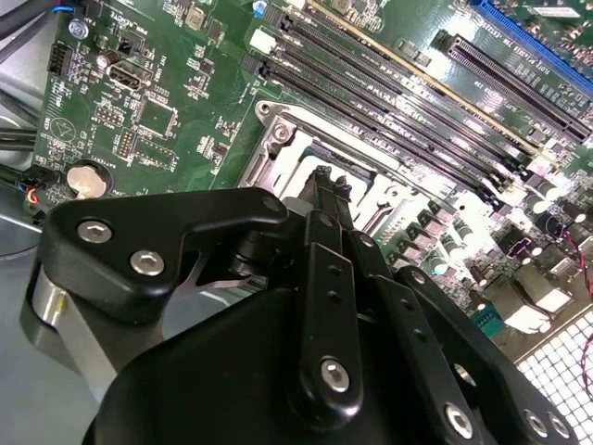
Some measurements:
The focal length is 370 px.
the point at 132,337 distance to camera (centimeters) = 6.9
the point at 189,257 z-depth (centimeters) = 9.6
the point at 154,111 vs the point at 429,243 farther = point at 429,243
depth to the point at 587,166 (centimeters) = 20.0
the point at 223,44 depth from viewpoint (centimeters) = 16.5
distance from camera to the point at 55,53 (centimeters) = 16.1
direct distance the point at 55,53–the point at 154,111 (centimeters) = 4.6
the point at 223,44 / the point at 429,243 distance (centimeters) = 15.8
